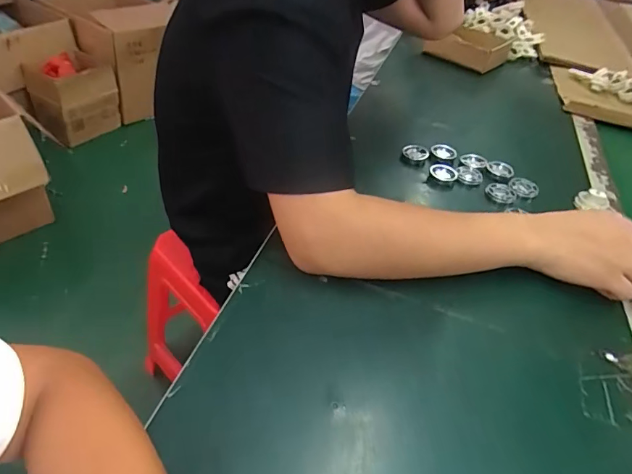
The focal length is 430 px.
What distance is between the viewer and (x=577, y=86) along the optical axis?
107.7 centimetres

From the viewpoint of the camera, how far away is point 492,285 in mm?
487

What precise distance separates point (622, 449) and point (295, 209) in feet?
1.15

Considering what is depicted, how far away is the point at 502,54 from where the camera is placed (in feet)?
3.58

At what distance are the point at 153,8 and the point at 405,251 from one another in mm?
2092

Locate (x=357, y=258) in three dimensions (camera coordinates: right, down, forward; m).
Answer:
(0.043, 0.022, 0.457)

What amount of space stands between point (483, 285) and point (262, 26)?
35.4 cm

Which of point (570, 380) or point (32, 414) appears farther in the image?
point (570, 380)

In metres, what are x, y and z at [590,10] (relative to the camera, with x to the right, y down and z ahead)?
(0.843, -0.698, 1.390)

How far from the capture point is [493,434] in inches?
15.26

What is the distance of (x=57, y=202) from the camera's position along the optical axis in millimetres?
1599

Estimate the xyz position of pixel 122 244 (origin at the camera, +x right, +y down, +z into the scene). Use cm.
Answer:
(-76.6, 2.9, 166.3)

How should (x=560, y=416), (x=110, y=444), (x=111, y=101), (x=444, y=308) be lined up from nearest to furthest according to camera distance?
(x=110, y=444)
(x=560, y=416)
(x=444, y=308)
(x=111, y=101)

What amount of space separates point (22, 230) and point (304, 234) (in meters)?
1.34

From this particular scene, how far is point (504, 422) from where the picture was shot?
0.40 meters

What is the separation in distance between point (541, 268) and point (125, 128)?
6.719 feet

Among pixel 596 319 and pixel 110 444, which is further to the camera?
pixel 596 319

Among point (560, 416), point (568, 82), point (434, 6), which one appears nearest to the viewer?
point (560, 416)

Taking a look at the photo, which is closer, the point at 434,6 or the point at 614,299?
the point at 614,299

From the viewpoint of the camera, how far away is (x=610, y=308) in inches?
19.46

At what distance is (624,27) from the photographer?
1.54m

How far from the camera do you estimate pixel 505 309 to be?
0.47 meters

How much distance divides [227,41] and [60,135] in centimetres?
171.6
